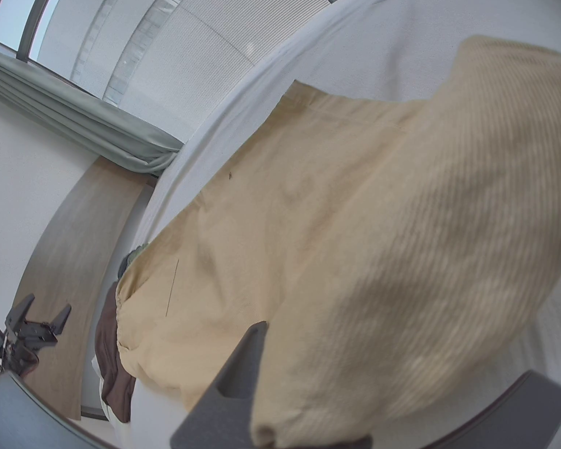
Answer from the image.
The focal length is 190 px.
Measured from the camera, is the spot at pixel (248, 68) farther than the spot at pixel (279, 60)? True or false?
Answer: True
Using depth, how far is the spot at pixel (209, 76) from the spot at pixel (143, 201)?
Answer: 89.5 centimetres
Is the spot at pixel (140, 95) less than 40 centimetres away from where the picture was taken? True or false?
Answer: False
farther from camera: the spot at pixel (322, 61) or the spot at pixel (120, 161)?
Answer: The spot at pixel (120, 161)
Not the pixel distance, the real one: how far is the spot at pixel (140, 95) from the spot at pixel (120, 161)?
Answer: 44.3 centimetres
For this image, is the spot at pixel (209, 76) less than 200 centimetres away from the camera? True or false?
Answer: True
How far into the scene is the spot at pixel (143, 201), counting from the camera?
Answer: 107.0 centimetres
